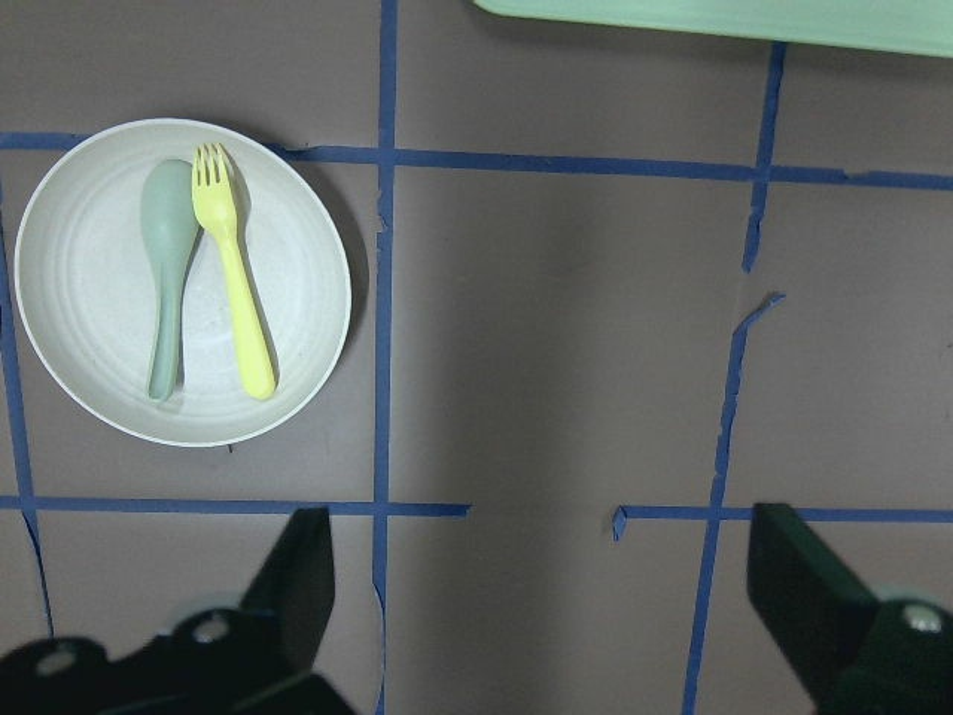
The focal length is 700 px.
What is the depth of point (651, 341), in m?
0.470
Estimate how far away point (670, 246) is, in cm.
45.4
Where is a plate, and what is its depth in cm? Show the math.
Position in the image: (81, 264)
Edge pixels: (15, 282), (349, 282)
Apparent size = 349 - 15 = 334 px
Physical size: about 19.7 cm
Distance from the camera = focal length * physical size / apparent size = 700 * 19.7 / 334 = 41.3 cm
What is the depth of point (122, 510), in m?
0.481
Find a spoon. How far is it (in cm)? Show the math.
Position in the image: (170, 227)
Edge pixels: (167, 160), (176, 380)
Apparent size = sqrt((176 - 167)^2 + (380 - 160)^2) = 220 px
Physical size: about 13.8 cm
Distance from the camera = focal length * physical size / apparent size = 700 * 13.8 / 220 = 43.9 cm
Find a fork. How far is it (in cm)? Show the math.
Position in the image: (213, 200)
Edge pixels: (204, 144), (255, 397)
Apparent size = sqrt((255 - 204)^2 + (397 - 144)^2) = 258 px
Physical size: about 15.7 cm
Distance from the camera = focal length * physical size / apparent size = 700 * 15.7 / 258 = 42.6 cm
